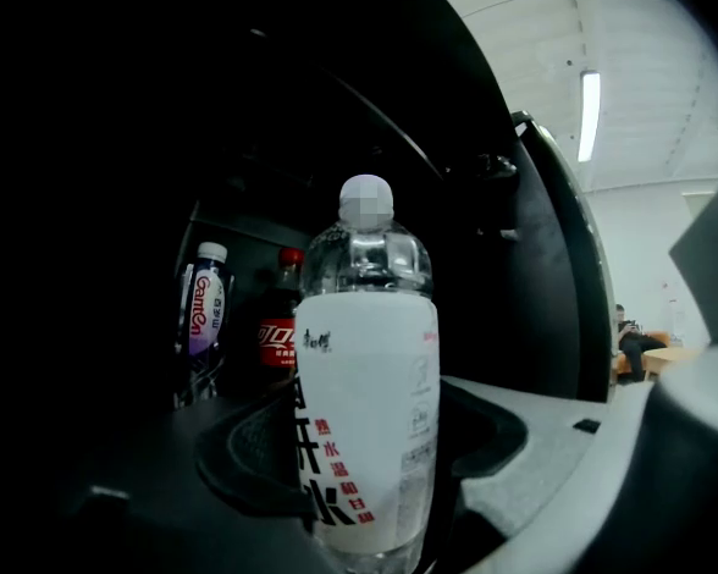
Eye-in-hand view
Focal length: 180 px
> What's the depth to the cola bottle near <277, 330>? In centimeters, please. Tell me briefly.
Measured from the camera, the cola bottle near <277, 330> is 17.1 cm away.
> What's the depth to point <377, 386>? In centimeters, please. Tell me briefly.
Measured from the camera, point <377, 386> is 5.4 cm away.
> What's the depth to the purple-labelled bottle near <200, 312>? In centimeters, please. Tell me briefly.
Measured from the camera, the purple-labelled bottle near <200, 312> is 14.3 cm away.
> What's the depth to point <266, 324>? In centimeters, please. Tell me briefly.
Measured from the camera, point <266, 324> is 17.1 cm away.
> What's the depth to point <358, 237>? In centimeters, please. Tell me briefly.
Measured from the camera, point <358, 237> is 7.5 cm away.
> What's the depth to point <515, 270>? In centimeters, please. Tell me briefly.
Measured from the camera, point <515, 270> is 16.4 cm away.
